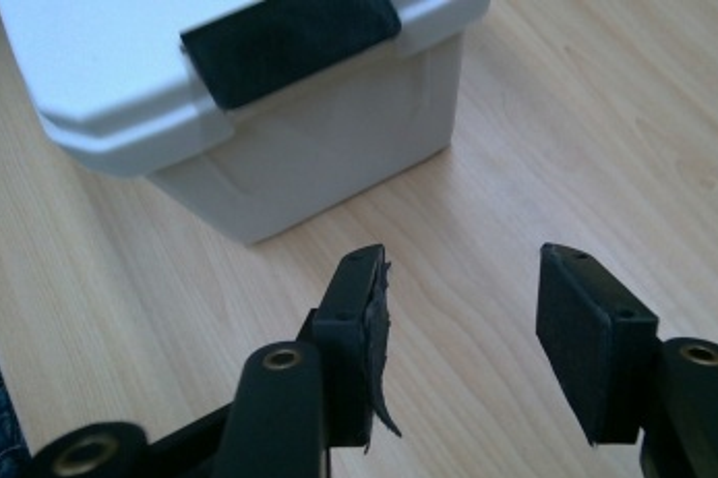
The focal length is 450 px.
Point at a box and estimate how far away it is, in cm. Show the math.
Position in the image: (259, 162)
Endpoints: (42, 122), (452, 122)
Size in the image = 452 - 42 = 410 px
Physical size: about 18.6 cm
Distance = focal length * physical size / size in the image = 450 * 18.6 / 410 = 20.4 cm
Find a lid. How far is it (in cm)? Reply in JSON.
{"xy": [129, 110], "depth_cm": 14.5}
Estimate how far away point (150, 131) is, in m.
0.15
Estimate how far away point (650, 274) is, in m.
0.27
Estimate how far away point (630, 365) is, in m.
0.07
